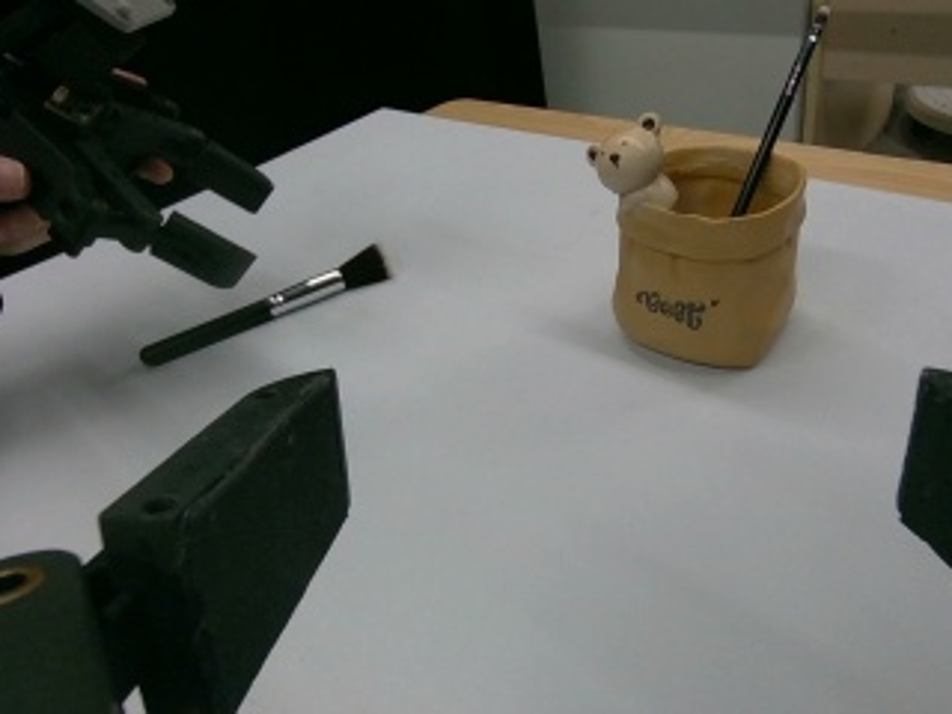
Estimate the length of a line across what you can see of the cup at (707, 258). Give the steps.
Real span ≈ 10.0 cm
Endpoints: (695, 362), (720, 146)
Span in pixels = √((720 − 695)² + (362 − 146)²) = 217 px
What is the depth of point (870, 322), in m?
0.303
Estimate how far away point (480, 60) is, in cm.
158.8
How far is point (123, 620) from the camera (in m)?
0.061
